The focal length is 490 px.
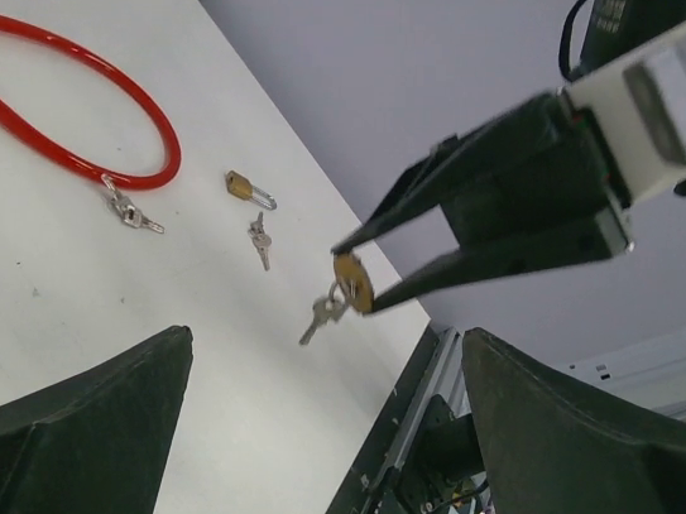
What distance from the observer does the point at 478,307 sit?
831mm

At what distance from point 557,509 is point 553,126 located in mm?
167

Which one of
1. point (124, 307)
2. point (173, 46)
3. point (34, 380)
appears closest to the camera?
point (34, 380)

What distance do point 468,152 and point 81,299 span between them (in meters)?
0.281

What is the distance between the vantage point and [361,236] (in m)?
0.251

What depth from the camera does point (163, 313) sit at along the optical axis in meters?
0.392

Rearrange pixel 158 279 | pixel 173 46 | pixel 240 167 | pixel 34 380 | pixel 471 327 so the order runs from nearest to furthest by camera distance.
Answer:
pixel 34 380, pixel 158 279, pixel 240 167, pixel 173 46, pixel 471 327

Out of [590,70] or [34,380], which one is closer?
[590,70]

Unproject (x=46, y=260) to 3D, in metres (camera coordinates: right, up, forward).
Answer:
(-0.209, -0.003, 0.340)

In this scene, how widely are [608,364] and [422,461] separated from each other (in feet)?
0.716

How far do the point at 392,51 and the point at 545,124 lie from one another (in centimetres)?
62.1

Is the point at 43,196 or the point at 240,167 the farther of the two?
the point at 240,167

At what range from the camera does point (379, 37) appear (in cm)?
77.0

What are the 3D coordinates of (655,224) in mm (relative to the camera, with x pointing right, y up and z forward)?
(450, 47, 710)

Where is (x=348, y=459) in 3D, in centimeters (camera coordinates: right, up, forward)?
(0.5, -19.3, 46.2)

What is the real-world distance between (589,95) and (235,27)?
77.4 centimetres

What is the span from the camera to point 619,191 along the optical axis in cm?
21.1

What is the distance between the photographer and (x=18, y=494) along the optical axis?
67 millimetres

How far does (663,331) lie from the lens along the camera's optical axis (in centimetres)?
74.1

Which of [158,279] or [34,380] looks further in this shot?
[158,279]

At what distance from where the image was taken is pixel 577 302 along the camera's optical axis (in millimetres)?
773

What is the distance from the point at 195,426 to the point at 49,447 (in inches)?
11.94

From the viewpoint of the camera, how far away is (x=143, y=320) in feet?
1.228
